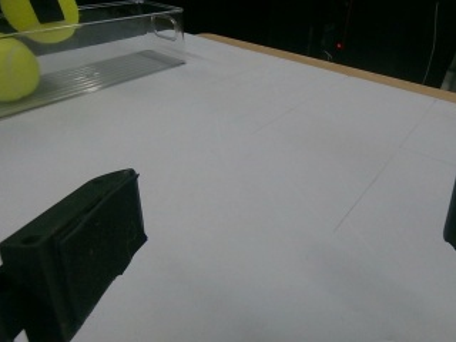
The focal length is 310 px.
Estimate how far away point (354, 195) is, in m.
0.228
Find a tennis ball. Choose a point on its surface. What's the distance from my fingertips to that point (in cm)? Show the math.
Where the fingertips would meet: at (291, 189), depth ≈ 11.2 cm
Tennis ball: at (2, 67), depth ≈ 28.3 cm
Forward = object depth − fingertip depth = 28.3 − 11.2 = 17.1 cm
Right of the fingertips ≈ -25.3 cm
Down from the fingertips ≈ -10.1 cm
Distance = √(forward² + right² + down²) = √(17.1² + (-25.3)² + (-10.1)²) = 32.2 cm
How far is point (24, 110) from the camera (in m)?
0.311
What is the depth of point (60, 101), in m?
0.335
